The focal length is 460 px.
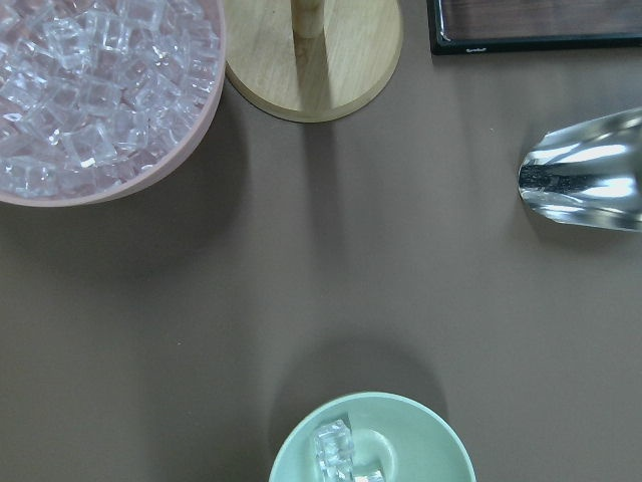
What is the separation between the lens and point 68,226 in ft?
1.174

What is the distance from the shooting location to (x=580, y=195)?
358 mm

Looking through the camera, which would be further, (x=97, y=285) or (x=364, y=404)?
(x=97, y=285)

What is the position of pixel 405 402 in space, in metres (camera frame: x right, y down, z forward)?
(0.058, 0.112, 0.320)

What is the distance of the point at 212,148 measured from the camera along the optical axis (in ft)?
1.204

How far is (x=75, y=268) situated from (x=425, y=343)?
0.908 ft

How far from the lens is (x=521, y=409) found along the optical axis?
0.362 metres

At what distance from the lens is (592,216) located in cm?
35.7

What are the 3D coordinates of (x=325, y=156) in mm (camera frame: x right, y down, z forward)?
(3, -66, 370)

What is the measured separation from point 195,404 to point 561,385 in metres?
0.285

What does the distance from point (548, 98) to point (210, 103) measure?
27.5cm

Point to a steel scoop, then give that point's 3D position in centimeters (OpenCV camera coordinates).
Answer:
(587,182), at (20.4, -4.4, 35.6)

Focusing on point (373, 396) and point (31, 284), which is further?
point (31, 284)

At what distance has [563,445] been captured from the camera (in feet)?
1.184

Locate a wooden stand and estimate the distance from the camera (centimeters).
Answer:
(316, 61), 36.3 centimeters

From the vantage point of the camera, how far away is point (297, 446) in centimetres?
33.2

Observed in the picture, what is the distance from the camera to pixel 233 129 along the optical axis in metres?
0.369

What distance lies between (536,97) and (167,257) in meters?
0.323

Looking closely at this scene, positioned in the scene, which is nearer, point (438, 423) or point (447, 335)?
point (438, 423)
